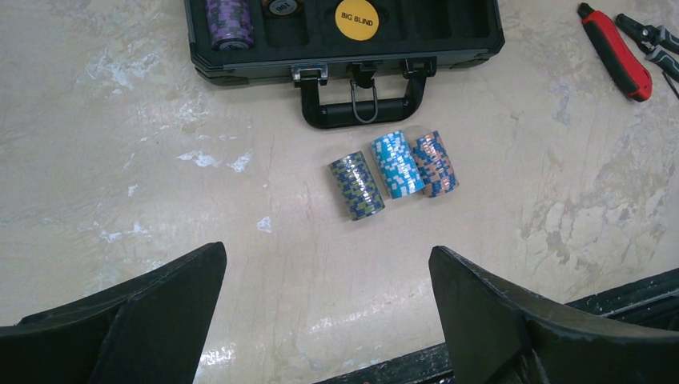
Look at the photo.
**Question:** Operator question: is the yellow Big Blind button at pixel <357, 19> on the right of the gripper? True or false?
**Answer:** True.

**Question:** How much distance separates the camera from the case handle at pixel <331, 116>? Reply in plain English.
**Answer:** It's roughly 36.7 cm from the lens.

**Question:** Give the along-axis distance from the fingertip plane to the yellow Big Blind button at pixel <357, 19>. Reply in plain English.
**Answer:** That'd be 30.0 cm.

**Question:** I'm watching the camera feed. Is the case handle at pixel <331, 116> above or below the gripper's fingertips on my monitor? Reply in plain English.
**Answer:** The case handle at pixel <331, 116> appears above the gripper's fingertips in the 2D image.

